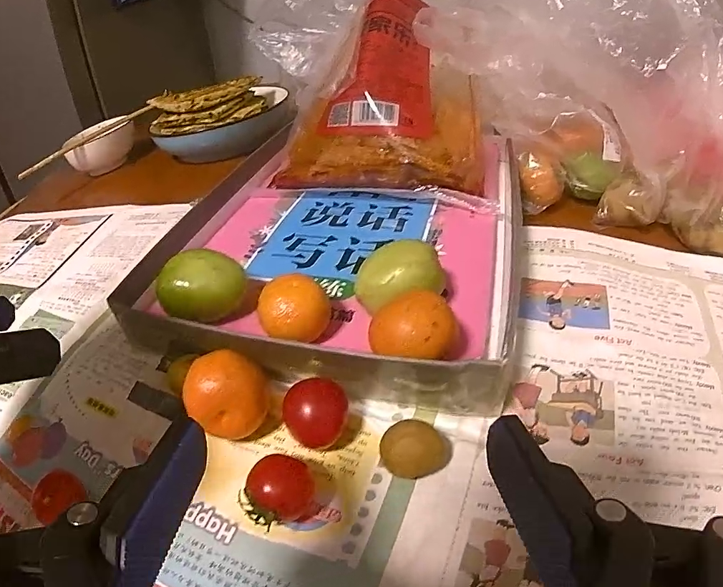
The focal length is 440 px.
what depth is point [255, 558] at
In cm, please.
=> 15.4 cm
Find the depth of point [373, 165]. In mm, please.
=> 334 mm
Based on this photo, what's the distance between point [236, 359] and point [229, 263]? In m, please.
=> 0.072 m
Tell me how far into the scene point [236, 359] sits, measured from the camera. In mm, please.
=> 191 mm
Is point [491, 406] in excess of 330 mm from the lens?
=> no
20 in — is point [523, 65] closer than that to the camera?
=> yes
